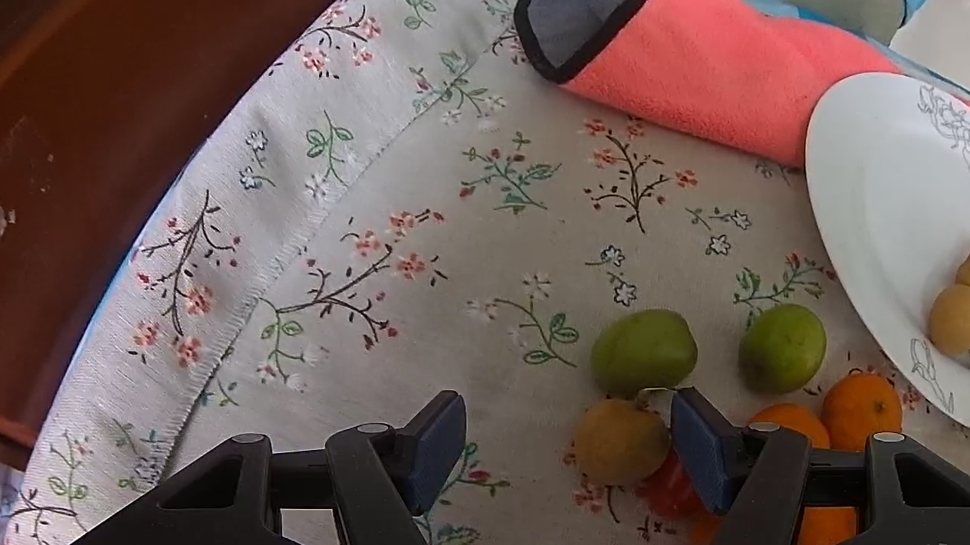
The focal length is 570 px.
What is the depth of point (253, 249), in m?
0.190
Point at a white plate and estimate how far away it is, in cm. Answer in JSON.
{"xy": [912, 182], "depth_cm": 25.6}
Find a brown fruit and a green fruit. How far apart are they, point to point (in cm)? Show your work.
Brown fruit: at (623, 442), depth ≈ 16.1 cm
Green fruit: at (784, 342), depth ≈ 18.3 cm
Offset across the image ≈ 6.2 cm
Depth offset = 18.3 − 16.1 = 2.2 cm
Straight-line distance = √(offset across the image² + depth offset²) = √(6.2² + 2.2²) = 6.6 cm
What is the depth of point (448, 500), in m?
0.166
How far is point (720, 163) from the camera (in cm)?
25.5
